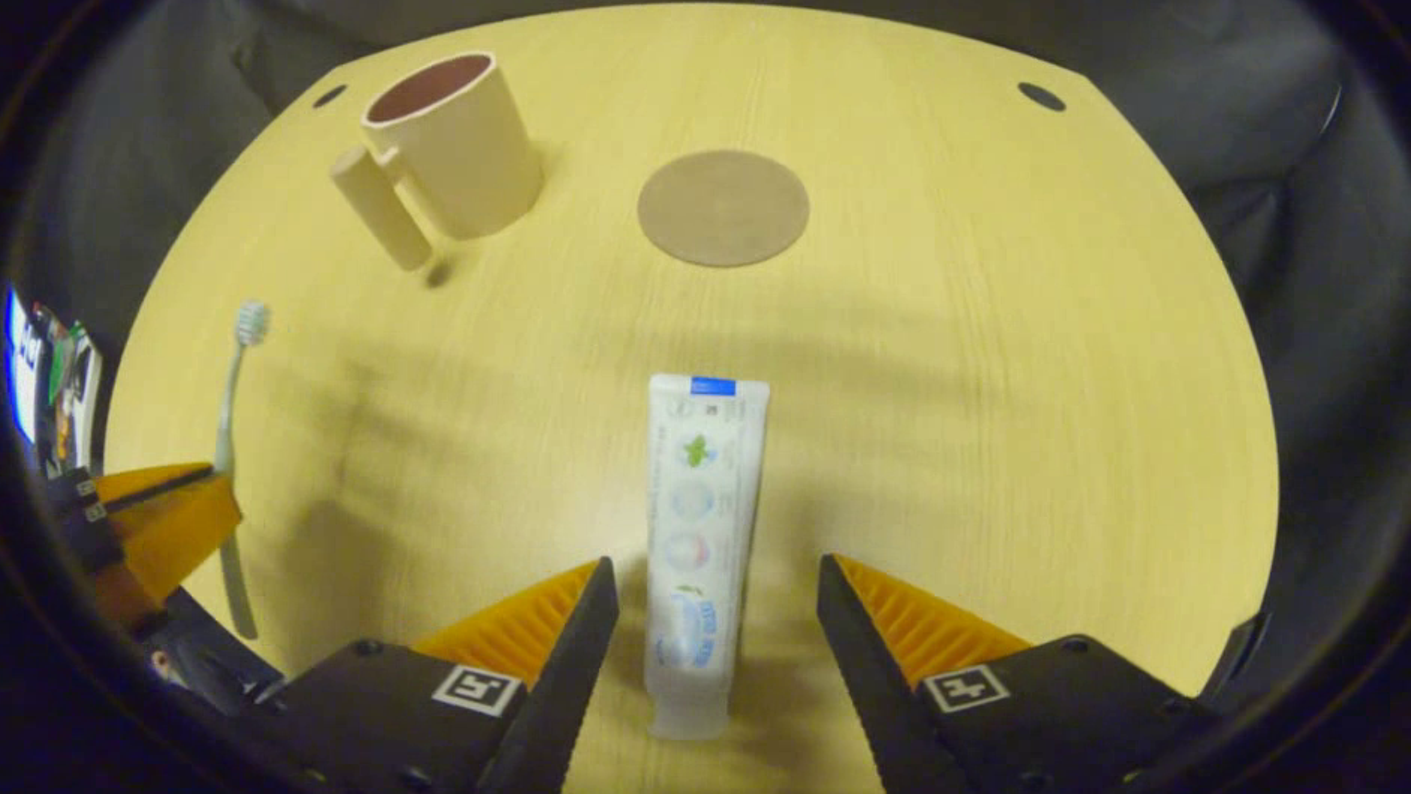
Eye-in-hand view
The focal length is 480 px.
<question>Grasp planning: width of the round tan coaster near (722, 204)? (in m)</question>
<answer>0.094m</answer>
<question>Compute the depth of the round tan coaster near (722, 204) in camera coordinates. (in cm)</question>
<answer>25.6cm</answer>
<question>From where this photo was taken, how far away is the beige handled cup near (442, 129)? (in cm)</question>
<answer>17.2cm</answer>
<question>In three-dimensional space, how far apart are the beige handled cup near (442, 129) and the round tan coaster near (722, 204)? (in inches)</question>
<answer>6.2in</answer>
